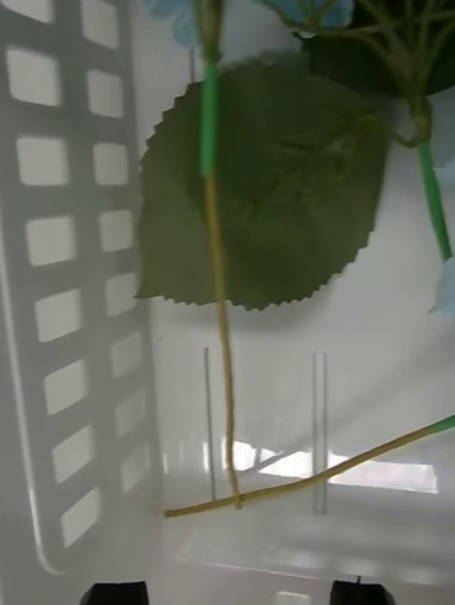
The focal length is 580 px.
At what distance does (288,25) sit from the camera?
18.9 cm

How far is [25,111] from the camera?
17.7 centimetres

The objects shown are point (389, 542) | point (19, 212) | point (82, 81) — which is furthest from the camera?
point (389, 542)

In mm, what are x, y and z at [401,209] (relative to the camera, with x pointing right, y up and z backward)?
(66, 35, -217)

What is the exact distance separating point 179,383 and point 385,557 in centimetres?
11.7

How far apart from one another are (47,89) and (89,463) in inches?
5.19

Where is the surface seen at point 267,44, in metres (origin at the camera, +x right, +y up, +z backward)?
(0.015, 0.097, -0.216)

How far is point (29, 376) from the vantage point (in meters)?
0.183

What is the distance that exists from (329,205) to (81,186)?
88mm

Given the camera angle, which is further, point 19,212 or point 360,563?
point 360,563

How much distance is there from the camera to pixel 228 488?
25.9cm

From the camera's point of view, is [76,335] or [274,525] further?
[274,525]

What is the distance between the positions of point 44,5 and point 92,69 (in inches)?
1.13

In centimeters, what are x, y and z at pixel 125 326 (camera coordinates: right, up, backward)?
(-4.1, -1.0, -23.3)

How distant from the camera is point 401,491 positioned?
0.236 metres

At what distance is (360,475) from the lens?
0.240 meters

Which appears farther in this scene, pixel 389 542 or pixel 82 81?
pixel 389 542

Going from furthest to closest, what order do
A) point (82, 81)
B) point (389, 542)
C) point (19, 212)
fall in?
point (389, 542) → point (82, 81) → point (19, 212)

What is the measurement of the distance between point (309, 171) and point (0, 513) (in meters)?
0.151

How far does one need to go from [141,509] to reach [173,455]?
0.090ft

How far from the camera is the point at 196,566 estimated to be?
0.264 metres

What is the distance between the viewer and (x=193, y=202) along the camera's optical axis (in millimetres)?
206

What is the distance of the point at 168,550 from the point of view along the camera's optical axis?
0.268 meters
